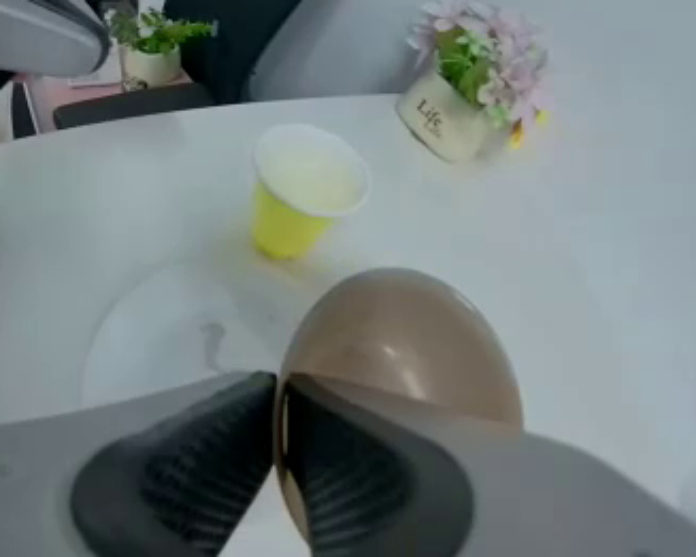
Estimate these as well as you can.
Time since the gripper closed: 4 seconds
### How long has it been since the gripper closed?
4 seconds

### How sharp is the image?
It is rather soft and slightly blurry.

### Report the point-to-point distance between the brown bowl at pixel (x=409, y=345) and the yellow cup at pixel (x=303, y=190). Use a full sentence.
In the real scene, the brown bowl at pixel (x=409, y=345) and the yellow cup at pixel (x=303, y=190) are separated by 10.5 cm, point to point.

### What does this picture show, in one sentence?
A gripper holds the rim of a brown bowl over a white table that also has a small cup and a pot of artificial-looking flowers on it.

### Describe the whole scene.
A gripper with dark ribbed fingertips is closed on the edge of a brown bowl above a white table. A small cup and a pale pot of pink flowers stand on the table. Behind it, another potted green plant and some dark and grey furniture can be seen.

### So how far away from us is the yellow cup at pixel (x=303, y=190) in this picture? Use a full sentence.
The depth of the yellow cup at pixel (x=303, y=190) is 18.4 cm.

